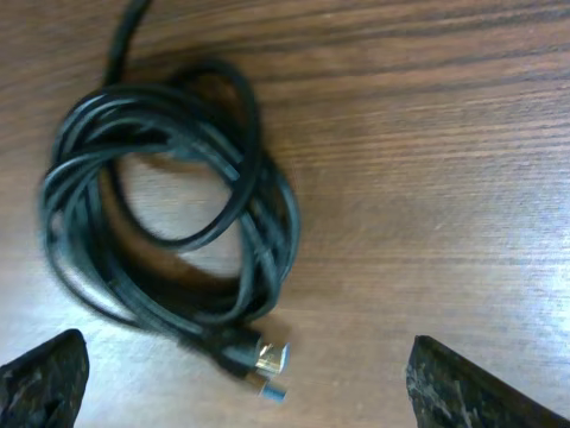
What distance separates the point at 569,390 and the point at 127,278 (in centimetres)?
20.8

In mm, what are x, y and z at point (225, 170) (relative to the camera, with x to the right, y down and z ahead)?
(-24, -17, 153)

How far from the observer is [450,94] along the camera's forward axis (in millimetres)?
146

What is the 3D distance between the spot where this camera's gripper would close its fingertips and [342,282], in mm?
94

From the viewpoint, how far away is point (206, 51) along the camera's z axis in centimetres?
15.7

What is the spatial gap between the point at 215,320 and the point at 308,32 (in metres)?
0.136

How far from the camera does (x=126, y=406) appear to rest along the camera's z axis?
24.5 cm

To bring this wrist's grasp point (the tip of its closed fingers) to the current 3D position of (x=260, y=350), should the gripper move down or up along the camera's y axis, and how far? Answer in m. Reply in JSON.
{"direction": "down", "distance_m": 0.037}

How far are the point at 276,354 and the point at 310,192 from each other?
9.1 cm

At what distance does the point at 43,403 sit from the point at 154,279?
0.421 ft

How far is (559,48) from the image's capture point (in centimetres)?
13.6

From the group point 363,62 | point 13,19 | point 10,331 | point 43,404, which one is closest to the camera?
point 43,404

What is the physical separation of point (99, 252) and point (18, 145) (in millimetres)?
73

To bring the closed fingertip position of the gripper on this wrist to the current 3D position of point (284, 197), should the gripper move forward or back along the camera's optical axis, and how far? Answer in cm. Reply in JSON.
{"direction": "forward", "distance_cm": 7.4}

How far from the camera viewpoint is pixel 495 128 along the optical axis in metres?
0.148

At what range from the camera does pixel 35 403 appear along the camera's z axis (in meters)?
0.070

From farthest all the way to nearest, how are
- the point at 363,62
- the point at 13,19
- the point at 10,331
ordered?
1. the point at 10,331
2. the point at 13,19
3. the point at 363,62

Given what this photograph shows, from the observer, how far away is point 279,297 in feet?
0.627

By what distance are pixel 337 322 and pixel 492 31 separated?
134mm

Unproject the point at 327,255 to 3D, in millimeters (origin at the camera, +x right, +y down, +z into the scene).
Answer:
(19, 19, 178)

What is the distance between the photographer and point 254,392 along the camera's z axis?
217mm

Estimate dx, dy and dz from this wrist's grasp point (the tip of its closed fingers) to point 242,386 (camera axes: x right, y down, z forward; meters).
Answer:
(-0.015, 0.064, 0.123)

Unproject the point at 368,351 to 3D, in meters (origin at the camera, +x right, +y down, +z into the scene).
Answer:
(0.040, 0.067, 0.192)

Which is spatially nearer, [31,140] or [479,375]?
[479,375]

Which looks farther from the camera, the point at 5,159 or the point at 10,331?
the point at 10,331

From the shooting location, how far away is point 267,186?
0.165m

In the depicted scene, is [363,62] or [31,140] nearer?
[363,62]
